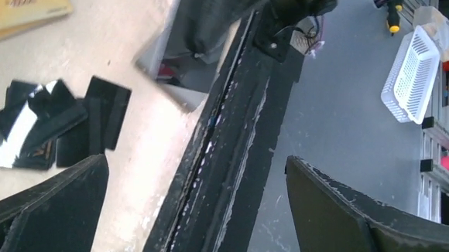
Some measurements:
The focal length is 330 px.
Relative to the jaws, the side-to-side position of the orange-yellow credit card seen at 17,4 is 0.216 meters left.
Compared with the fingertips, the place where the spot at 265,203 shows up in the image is lower.
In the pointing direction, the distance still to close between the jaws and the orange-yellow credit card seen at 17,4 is 0.262 meters.
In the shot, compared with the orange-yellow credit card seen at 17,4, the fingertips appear lower.
